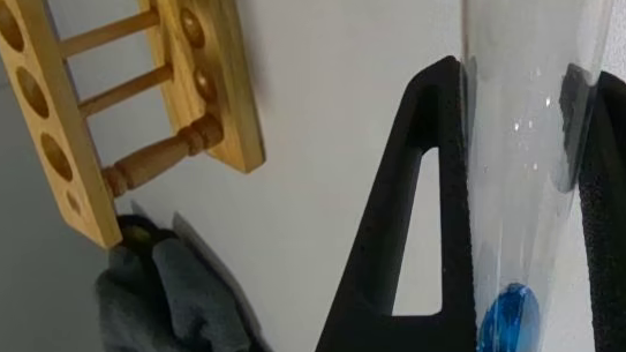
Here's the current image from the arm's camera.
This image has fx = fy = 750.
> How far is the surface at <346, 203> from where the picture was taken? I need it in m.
0.348 m
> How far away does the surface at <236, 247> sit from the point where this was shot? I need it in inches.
18.4 in
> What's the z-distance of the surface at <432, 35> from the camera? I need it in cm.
25.2 cm
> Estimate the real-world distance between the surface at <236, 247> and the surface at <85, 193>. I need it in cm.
15.3 cm
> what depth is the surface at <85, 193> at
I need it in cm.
32.6 cm
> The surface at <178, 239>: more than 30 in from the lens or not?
no
